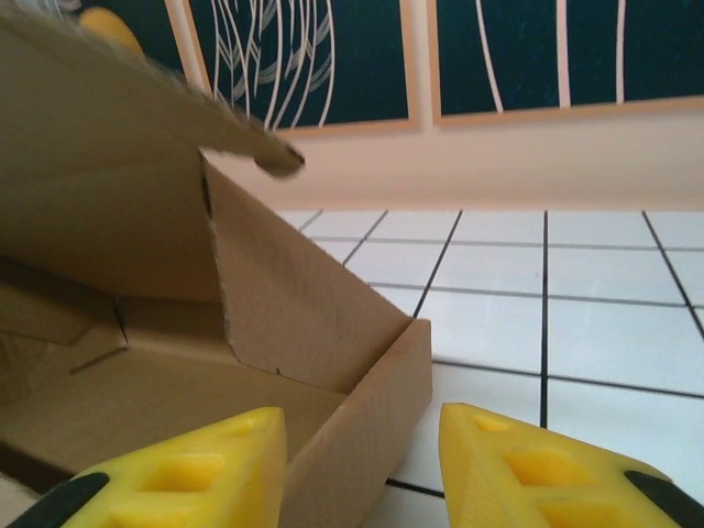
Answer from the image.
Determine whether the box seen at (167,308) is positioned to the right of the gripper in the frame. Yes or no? no
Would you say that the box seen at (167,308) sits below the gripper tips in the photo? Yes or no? no
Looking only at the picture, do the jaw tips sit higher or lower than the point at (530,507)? higher
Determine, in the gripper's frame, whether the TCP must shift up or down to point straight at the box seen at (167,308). down
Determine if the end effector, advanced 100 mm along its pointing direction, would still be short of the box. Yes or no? yes
